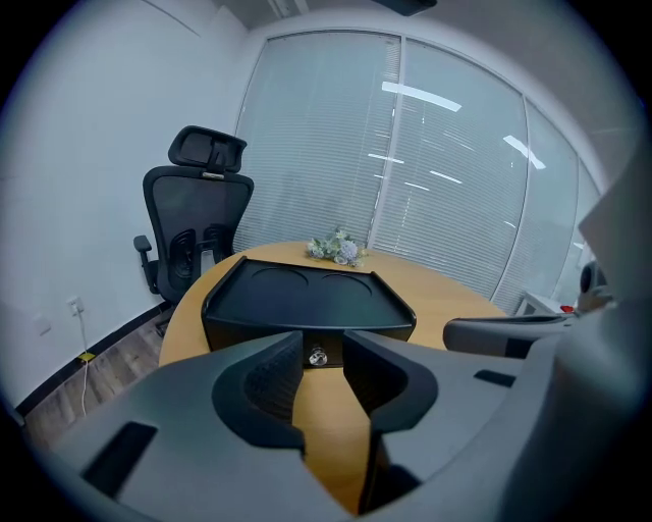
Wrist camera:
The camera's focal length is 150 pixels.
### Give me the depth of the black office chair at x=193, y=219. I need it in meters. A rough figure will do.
~0.52 m

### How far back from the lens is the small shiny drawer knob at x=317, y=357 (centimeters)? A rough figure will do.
~13 cm

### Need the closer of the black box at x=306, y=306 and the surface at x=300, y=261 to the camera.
the black box at x=306, y=306

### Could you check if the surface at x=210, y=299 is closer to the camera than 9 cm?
no

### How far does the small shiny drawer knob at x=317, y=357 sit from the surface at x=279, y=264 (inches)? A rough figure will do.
~6 in

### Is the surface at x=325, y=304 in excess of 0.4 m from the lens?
no

